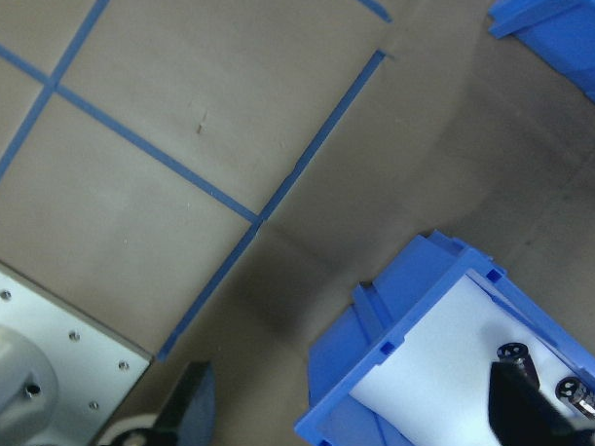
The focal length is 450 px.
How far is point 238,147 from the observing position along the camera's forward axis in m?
0.45

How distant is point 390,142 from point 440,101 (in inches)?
2.47

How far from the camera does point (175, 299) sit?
48.1cm

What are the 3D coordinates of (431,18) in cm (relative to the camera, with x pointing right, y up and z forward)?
(12.9, 19.7, 43.3)

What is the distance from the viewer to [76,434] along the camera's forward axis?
18.80 inches

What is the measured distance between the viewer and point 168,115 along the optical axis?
0.45 metres

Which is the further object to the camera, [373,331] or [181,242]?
[181,242]

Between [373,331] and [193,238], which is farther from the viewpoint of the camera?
[193,238]

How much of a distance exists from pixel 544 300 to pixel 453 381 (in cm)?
13.3

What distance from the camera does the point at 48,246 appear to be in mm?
469

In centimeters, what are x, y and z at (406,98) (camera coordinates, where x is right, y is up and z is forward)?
(10.8, 12.3, 44.6)

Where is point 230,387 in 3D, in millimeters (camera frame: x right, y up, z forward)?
(-74, -182, 500)

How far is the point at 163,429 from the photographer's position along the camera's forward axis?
0.352 ft

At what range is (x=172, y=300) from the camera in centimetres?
48.1

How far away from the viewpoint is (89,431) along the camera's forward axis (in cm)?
49.7

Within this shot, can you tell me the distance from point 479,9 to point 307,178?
232 millimetres

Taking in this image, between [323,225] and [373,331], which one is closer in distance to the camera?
[373,331]

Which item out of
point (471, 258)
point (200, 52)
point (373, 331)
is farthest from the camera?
point (200, 52)

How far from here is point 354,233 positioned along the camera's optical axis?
470mm

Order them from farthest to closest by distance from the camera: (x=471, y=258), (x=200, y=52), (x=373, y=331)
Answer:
(x=200, y=52) > (x=373, y=331) > (x=471, y=258)

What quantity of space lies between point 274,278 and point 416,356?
0.18m

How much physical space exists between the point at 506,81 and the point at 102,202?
42.3 cm

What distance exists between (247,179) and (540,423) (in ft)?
1.25
